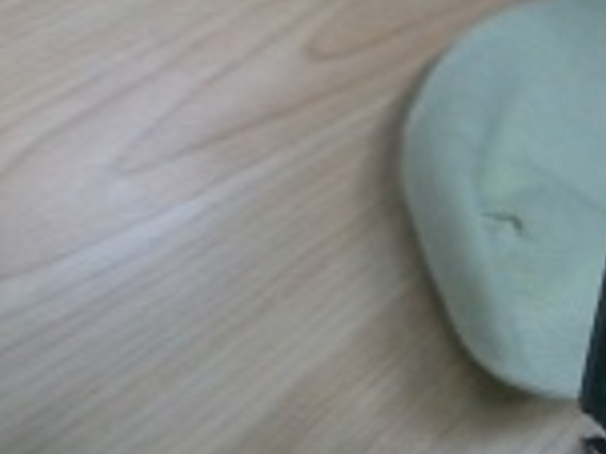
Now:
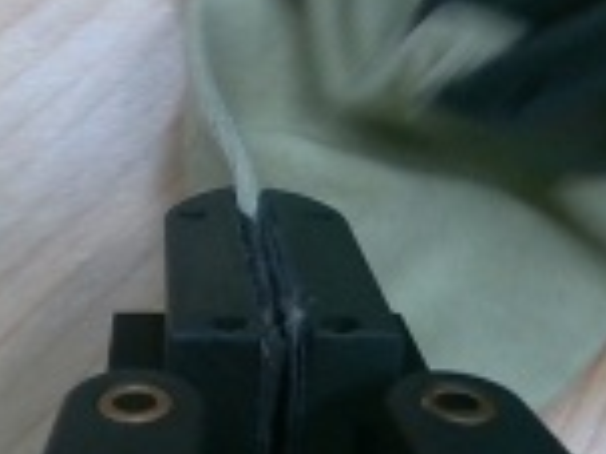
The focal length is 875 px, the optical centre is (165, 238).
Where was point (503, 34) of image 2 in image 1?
out of view
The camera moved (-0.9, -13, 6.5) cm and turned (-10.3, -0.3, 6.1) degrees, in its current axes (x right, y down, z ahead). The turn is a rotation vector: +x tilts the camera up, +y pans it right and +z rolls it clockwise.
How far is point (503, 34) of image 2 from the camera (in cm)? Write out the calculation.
In image 1: out of view, so can't triangulate
Estimated depth ≈ 9.6 cm
